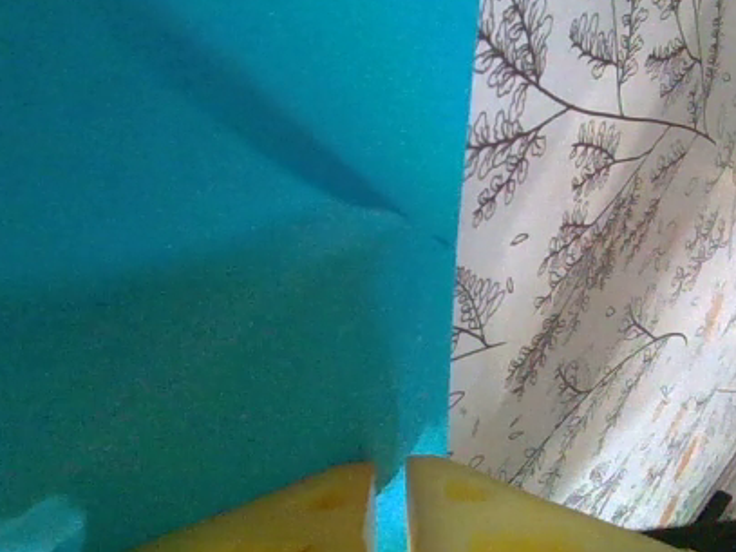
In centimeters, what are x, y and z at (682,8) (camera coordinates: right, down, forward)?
(5.7, -4.8, 12.3)

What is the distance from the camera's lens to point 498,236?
10.3cm

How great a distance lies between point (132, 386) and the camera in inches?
2.40

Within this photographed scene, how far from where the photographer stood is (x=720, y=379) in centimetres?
31.2

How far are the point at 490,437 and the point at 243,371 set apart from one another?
7.3cm

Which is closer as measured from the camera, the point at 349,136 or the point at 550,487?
the point at 349,136

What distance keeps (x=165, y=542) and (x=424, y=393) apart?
39 millimetres

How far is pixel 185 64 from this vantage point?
0.05 metres

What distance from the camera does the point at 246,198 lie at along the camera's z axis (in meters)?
0.06

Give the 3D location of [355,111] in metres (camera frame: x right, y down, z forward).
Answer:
(-0.001, -0.016, 0.067)

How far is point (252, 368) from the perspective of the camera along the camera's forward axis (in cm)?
7.0

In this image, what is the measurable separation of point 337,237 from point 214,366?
0.02m

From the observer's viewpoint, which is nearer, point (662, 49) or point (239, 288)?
point (239, 288)

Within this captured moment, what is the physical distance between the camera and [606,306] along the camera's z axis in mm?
154

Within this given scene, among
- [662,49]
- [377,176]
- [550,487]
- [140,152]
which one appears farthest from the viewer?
[550,487]

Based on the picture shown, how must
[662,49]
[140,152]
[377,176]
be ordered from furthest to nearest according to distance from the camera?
[662,49] > [377,176] > [140,152]

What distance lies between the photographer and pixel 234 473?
0.07m

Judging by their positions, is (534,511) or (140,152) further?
(534,511)

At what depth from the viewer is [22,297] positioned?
0.167 feet

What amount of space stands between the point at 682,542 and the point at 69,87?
12.8 cm

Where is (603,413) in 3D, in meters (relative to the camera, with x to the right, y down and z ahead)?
(0.061, 0.036, 0.185)

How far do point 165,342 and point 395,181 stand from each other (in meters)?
0.03
